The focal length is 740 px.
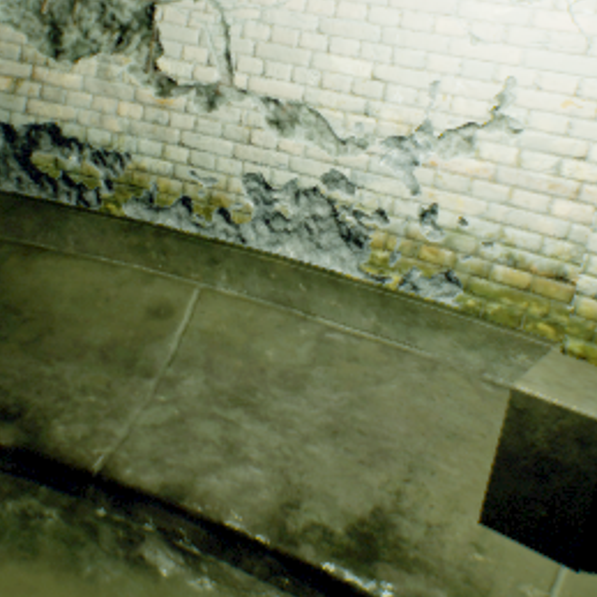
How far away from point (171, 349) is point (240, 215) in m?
0.85

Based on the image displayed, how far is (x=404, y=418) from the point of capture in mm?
3366

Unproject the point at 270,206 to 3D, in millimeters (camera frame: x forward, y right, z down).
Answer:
(3936, -154, -523)

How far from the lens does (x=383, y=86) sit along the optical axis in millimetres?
3623

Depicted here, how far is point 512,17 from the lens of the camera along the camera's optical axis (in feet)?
11.0

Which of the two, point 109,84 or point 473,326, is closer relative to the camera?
point 473,326

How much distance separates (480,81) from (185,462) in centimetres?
217

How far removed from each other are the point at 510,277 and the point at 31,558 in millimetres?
2338

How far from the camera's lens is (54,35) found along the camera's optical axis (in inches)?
150

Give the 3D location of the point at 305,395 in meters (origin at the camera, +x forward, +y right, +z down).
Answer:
(3.43, 0.02, 0.39)

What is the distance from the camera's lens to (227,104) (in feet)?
12.6

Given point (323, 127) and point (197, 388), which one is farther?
point (323, 127)

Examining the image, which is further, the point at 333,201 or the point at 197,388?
the point at 333,201

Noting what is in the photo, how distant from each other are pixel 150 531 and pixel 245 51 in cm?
236

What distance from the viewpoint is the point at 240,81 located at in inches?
150

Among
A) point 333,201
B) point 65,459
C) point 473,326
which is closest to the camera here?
point 65,459

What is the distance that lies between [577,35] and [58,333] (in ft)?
9.10

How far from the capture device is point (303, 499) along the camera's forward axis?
9.39 ft

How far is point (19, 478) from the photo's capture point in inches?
110

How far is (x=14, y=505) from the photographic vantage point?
2.65m

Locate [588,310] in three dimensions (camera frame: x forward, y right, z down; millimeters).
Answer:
(3250, 1223, 13)

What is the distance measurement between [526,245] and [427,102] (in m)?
0.83

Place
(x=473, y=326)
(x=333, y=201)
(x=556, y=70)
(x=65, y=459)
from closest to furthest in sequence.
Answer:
1. (x=65, y=459)
2. (x=556, y=70)
3. (x=473, y=326)
4. (x=333, y=201)
